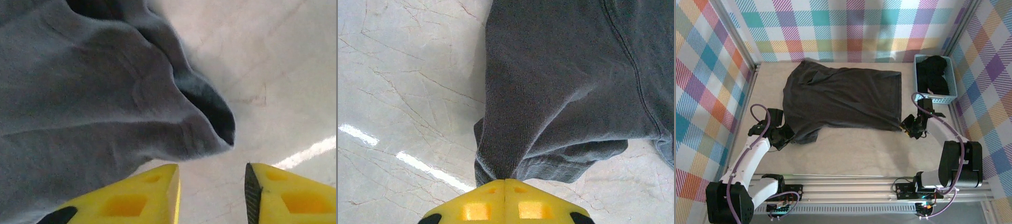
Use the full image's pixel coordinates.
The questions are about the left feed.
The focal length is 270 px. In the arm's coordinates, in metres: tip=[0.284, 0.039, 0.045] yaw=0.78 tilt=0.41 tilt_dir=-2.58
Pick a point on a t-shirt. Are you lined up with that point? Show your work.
T-shirt: at (75, 82)
Where the gripper would land: (243, 125)
Error right in the picture ≈ -0.093 m
Error up in the picture ≈ 0.011 m
Picture right, in the arm's axes = (cos(yaw), sin(yaw)) = (cos(0.78), sin(0.78)) = (0.711, 0.703)
Picture up, in the arm's axes = (-sin(yaw), cos(yaw)) = (-0.703, 0.711)
Move = error right × picture right + error up × picture up = -0.093 × (0.711, 0.703) + 0.011 × (-0.703, 0.711) = (-0.074, -0.058) m
Target = tip + move = (0.284, 0.039) + (-0.074, -0.058) = (0.210, -0.019) m
Distance to move = √((-0.074)² + (-0.058)²) = 0.094 m
Lined up (within 0.02 m)? 0.094 ≥ 0.02, so no
